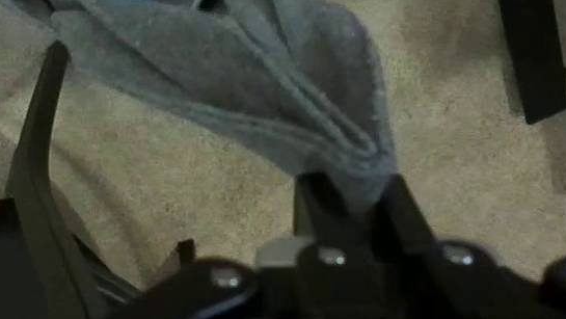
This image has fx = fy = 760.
1. Which is nearer in depth, the point at (560, 104) or the point at (384, 273)?
point at (384, 273)
2. Which has the larger distance to the camera, the point at (45, 136) or the point at (400, 134)?
point at (400, 134)
3. Can you measure the point at (400, 134) to the point at (560, 104)? Answer in meters.
0.26
4. Where along the depth axis is the point at (554, 214), counting from the camera? Answer in meters.
1.47
5. Report the depth value at the point at (280, 203). Answer in meters.
1.31
6. Depth reading at the point at (20, 234)? Answer in meters.
0.72
